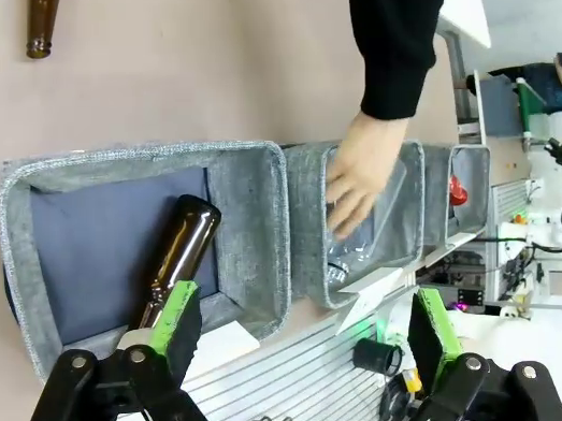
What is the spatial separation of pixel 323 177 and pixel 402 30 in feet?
0.588

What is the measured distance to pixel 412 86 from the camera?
0.383 metres

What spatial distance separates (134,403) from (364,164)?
0.380 m

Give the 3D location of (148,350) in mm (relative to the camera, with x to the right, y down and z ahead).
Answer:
(-38, 40, 102)

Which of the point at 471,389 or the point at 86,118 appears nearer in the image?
the point at 471,389

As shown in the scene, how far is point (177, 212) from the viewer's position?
40.3cm

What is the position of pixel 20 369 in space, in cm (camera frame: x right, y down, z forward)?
(-25.5, 16.0, 30.2)

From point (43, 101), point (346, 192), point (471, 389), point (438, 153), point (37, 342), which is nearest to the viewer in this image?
point (471, 389)

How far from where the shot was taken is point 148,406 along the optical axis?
8.0 cm

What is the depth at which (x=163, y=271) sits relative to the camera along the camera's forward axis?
0.383 m

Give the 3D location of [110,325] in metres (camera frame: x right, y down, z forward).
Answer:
(-0.180, 0.123, 0.373)

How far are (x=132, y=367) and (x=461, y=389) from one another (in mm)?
86

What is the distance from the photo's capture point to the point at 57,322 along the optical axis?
1.084 feet

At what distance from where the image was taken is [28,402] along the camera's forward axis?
30.1cm

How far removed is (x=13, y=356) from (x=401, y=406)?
2.412 feet

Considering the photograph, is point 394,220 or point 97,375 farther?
point 394,220

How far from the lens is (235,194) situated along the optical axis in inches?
17.17

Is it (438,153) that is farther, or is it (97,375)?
(438,153)

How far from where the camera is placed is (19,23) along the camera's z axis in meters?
0.307

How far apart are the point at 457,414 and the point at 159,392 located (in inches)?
2.83

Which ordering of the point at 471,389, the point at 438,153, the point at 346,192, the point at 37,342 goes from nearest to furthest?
the point at 471,389 < the point at 37,342 < the point at 346,192 < the point at 438,153

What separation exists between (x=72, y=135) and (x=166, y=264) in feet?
0.543

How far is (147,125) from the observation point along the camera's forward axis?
0.405 metres
